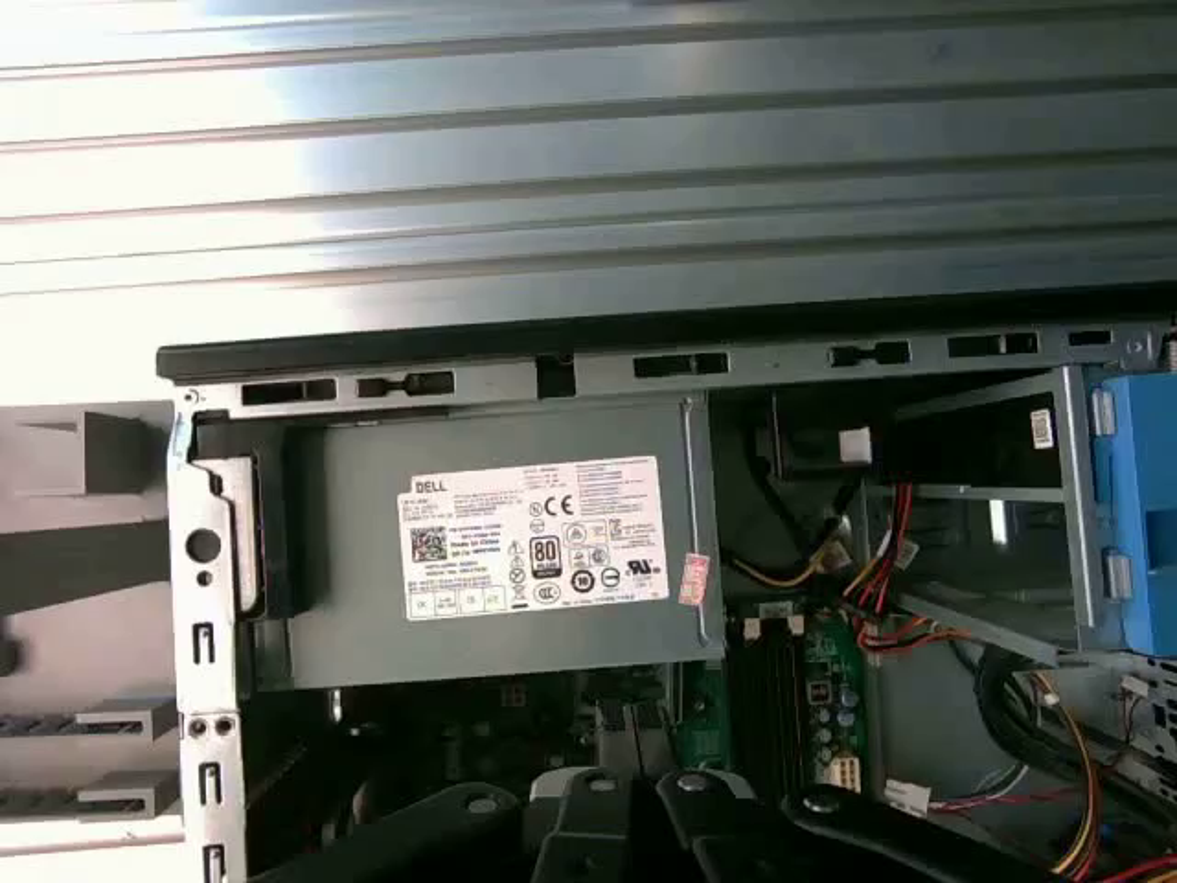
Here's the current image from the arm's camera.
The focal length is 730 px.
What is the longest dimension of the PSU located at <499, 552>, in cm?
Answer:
~12.2cm.
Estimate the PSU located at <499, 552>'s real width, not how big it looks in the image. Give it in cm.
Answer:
~7.8cm.
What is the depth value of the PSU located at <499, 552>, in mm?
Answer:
~215mm.
